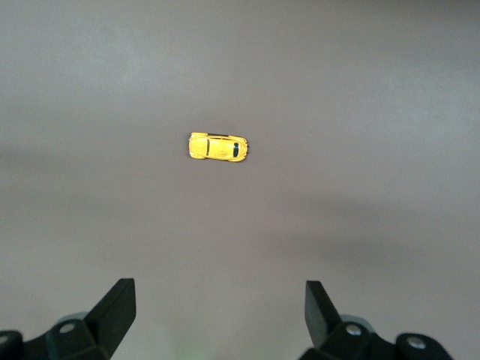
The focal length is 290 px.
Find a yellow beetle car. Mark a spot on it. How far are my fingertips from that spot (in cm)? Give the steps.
Where the fingertips would meet: pixel (222, 286), depth ≈ 16.4 cm
Yellow beetle car: pixel (229, 148), depth ≈ 51.2 cm
Forward = object depth − fingertip depth = 51.2 − 16.4 = 34.8 cm
Right of the fingertips ≈ -1.2 cm
Down from the fingertips ≈ -11.8 cm
Straight-line distance = √(forward² + right² + down²) = √(34.8² + (-1.2)² + (-11.8)²) = 36.8 cm
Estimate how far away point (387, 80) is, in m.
0.518
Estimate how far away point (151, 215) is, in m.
0.579
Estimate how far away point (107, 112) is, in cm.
53.9
